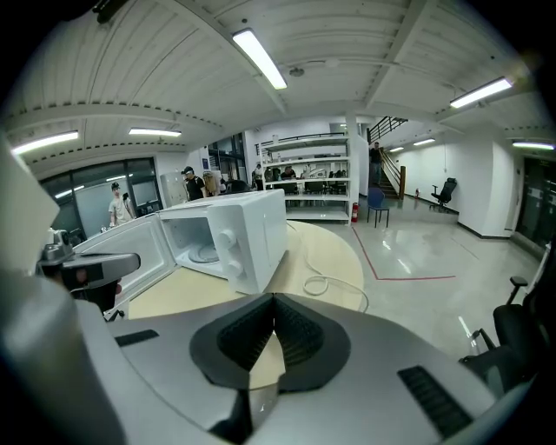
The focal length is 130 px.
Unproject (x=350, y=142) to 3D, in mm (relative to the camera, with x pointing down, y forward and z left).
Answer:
(-1943, 2413, -1671)

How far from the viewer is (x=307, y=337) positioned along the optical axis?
6.5 cm

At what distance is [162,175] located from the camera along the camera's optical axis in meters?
3.109

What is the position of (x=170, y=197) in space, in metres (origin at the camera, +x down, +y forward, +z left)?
(-0.935, 3.312, 3.195)

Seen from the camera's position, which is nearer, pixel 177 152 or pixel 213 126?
pixel 213 126

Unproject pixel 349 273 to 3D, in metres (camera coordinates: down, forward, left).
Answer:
(0.146, 0.385, -0.240)

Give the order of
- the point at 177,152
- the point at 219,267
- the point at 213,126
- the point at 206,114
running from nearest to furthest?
the point at 219,267 → the point at 206,114 → the point at 213,126 → the point at 177,152

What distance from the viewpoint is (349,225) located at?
8.935ft

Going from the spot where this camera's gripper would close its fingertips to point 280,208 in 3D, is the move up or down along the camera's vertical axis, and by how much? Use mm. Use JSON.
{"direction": "up", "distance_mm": 121}

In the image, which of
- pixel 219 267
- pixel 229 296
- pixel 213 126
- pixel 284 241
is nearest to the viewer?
pixel 229 296

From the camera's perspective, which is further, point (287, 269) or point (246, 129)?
point (246, 129)

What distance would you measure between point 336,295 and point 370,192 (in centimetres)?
320.5

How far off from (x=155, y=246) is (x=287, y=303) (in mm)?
577

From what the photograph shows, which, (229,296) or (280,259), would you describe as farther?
(280,259)

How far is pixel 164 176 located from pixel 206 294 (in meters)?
4.485

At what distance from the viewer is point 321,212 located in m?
3.392

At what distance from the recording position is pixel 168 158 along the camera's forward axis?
3.333 metres

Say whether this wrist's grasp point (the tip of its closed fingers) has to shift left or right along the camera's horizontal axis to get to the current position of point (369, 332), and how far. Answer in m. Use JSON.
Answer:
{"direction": "right", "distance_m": 0.052}

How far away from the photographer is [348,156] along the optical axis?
8.338ft

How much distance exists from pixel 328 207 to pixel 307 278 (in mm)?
3717

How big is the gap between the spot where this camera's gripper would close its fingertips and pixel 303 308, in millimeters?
37

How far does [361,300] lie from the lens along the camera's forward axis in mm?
287

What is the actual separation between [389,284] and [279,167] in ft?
10.919

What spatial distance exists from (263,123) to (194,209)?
3.807m

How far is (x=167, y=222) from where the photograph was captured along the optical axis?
445 millimetres

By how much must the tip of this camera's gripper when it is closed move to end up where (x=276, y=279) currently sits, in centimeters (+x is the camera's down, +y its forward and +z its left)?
(11.0, 29.8, -0.9)

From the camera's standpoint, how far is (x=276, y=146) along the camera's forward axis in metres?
2.694
